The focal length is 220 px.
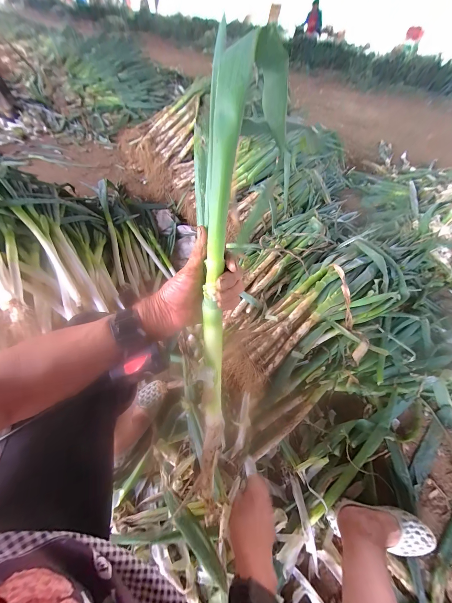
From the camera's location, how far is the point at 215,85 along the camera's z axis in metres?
0.212

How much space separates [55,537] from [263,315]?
69.4cm

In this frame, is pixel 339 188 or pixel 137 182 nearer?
pixel 339 188

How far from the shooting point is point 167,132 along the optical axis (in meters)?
1.620

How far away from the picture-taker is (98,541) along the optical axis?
0.301m

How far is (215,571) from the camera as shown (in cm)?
46.1

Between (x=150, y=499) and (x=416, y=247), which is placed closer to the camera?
(x=150, y=499)

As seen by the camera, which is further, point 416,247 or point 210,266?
point 416,247

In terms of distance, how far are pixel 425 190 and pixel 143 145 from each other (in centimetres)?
203.0

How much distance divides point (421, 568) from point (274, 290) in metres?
0.835

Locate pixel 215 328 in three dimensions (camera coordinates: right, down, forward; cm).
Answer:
(-1.5, 3.6, 30.3)

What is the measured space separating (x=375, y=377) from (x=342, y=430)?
9.66 inches

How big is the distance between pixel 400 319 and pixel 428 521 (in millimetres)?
628

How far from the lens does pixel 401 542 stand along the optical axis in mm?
523

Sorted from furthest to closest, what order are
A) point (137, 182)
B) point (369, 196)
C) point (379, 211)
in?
point (137, 182), point (369, 196), point (379, 211)

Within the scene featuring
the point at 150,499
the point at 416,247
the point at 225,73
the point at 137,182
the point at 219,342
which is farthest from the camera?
the point at 137,182

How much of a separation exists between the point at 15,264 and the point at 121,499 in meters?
0.782

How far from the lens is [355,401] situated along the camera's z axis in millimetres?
764

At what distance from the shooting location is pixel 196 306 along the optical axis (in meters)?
0.303

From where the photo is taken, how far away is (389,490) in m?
0.603

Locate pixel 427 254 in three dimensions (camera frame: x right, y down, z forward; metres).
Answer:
(0.973, -0.228, 1.082)

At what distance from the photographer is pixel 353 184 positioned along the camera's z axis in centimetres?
177.2

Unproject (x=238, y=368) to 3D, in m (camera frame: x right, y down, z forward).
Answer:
(0.038, 0.211, 0.704)
